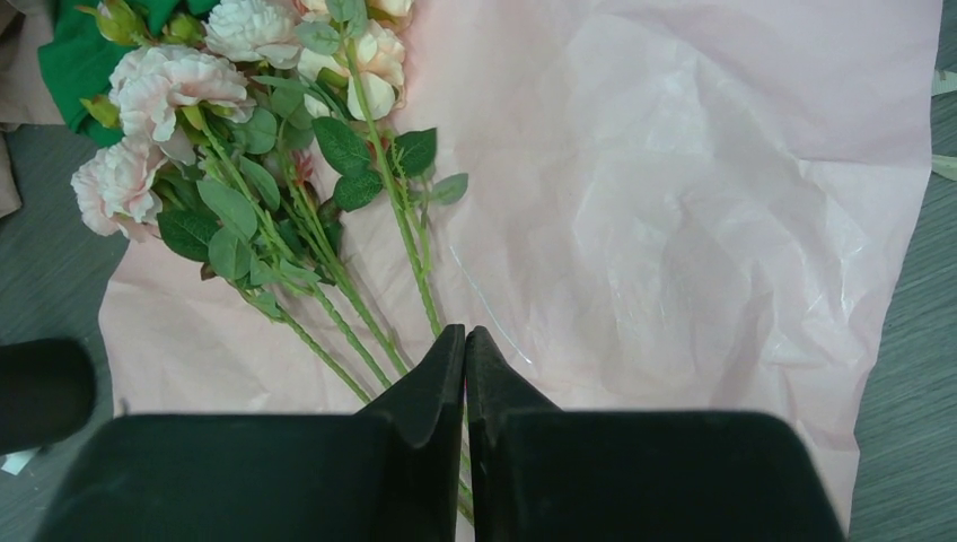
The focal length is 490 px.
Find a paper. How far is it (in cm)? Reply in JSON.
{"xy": [686, 138], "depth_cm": 27.8}
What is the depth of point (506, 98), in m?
0.314
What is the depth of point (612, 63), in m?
0.292
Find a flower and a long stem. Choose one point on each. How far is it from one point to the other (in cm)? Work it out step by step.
Flower: pixel (251, 25), depth: about 31.4 cm
Long stem: pixel (350, 44), depth: about 31.8 cm
Gap in the image plane: about 6.5 cm
Depth gap = 31.8 - 31.4 = 0.4 cm
Total distance = sqrt(gap in the image plane^2 + depth gap^2) = sqrt(6.5^2 + 0.4^2) = 6.5 cm
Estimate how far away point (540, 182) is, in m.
0.307
